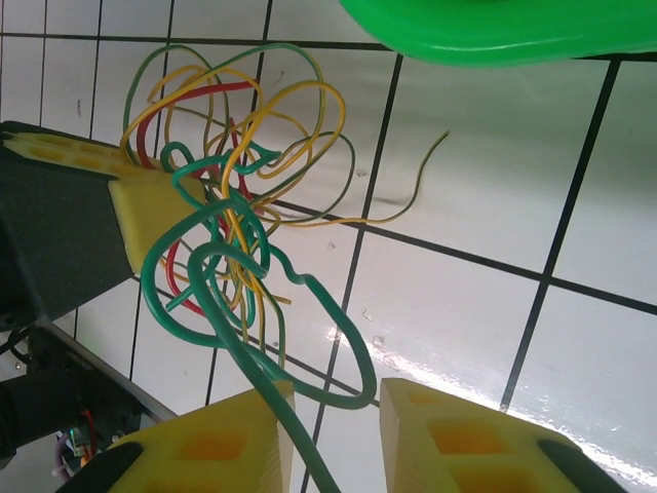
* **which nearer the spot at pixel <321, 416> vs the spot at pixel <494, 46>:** spot at pixel <494, 46>
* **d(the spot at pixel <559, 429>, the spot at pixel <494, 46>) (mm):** 176
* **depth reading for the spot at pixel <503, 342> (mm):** 202
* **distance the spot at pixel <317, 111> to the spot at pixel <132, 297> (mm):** 242
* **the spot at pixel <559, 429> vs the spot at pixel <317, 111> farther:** spot at pixel <317, 111>
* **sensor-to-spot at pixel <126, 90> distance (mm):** 348
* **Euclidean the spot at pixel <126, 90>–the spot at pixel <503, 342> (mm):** 352
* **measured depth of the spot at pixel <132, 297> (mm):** 364
